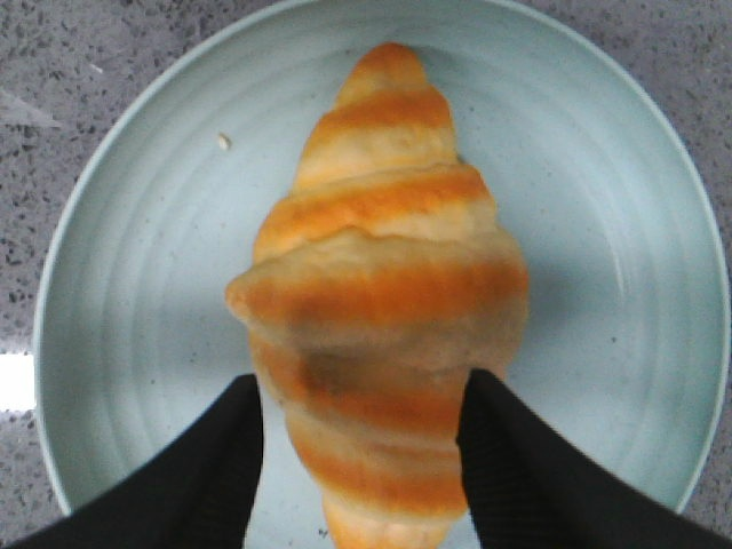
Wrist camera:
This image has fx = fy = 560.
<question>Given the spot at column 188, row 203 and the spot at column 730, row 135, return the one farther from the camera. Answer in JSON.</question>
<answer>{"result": "spot at column 730, row 135"}</answer>
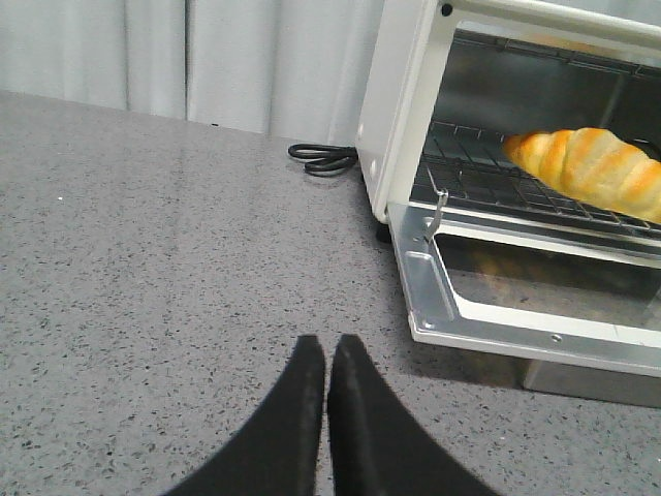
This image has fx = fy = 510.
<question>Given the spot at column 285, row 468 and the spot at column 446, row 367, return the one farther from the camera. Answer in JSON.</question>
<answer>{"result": "spot at column 446, row 367"}</answer>
